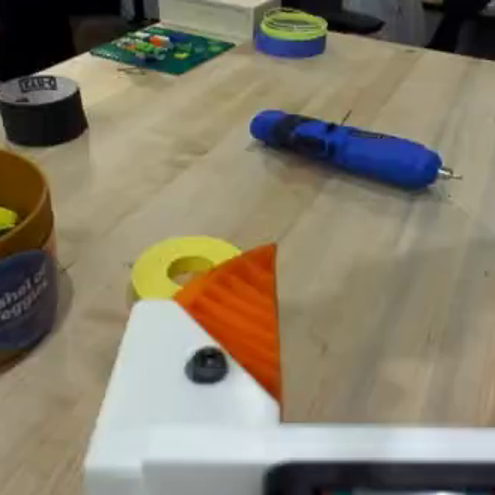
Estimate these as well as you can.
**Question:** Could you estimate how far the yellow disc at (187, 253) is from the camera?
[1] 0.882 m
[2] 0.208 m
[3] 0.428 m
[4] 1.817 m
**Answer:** 3

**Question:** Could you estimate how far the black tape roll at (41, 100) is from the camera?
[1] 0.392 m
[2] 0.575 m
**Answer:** 2

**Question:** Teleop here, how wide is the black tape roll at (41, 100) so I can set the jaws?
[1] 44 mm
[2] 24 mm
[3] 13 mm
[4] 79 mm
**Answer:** 4

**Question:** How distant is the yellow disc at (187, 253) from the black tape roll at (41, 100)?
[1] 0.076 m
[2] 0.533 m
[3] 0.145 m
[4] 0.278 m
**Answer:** 4

